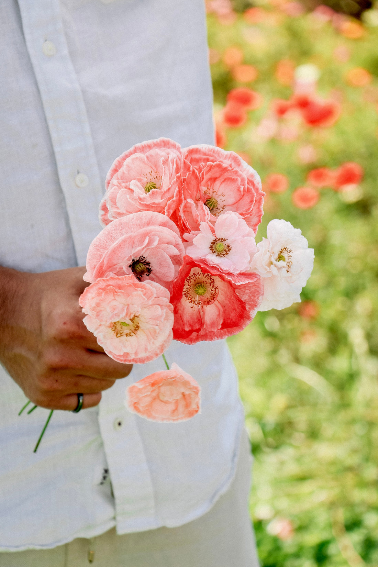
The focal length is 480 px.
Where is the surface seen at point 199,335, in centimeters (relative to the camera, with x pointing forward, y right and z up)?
(52, 1, -6)

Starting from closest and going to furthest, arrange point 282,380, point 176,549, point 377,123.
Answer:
point 176,549, point 282,380, point 377,123

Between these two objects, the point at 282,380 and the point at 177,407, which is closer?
the point at 177,407

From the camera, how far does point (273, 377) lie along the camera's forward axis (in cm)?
207

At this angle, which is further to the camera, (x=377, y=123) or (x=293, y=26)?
(x=293, y=26)

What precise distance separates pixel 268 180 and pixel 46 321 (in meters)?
1.75

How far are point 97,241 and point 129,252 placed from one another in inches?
1.4

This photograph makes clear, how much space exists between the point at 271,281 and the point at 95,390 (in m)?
0.39

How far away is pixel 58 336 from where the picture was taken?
70cm

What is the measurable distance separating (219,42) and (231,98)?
1082mm

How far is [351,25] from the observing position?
285 cm

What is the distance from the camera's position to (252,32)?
3209mm

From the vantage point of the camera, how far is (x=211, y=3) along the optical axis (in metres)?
3.34

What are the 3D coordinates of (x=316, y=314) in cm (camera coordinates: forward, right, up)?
(212, 57, -14)

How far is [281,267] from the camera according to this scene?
20.4 inches

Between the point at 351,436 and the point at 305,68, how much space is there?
1.99 m

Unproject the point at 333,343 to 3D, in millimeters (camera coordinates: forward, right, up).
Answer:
(2131, 649, -267)

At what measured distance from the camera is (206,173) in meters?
0.53

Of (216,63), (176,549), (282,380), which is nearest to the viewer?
(176,549)

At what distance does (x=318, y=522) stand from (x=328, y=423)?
367 mm

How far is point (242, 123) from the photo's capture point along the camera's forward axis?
2320 millimetres

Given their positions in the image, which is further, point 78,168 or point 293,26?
point 293,26

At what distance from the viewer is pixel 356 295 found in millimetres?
2168
